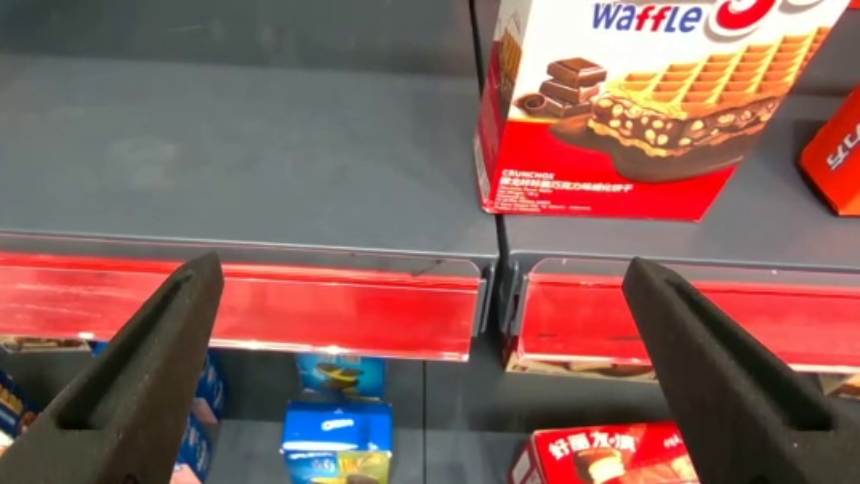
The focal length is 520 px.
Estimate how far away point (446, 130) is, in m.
0.273
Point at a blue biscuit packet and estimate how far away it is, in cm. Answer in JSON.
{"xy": [337, 435], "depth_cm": 46.4}
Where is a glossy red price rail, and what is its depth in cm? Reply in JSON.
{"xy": [377, 313], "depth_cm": 22.5}
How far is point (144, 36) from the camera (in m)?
0.323
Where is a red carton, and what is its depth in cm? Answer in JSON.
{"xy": [610, 471], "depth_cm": 46.7}
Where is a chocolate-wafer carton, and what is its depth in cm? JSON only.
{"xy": [636, 87], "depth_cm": 18.3}
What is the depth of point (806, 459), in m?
0.072
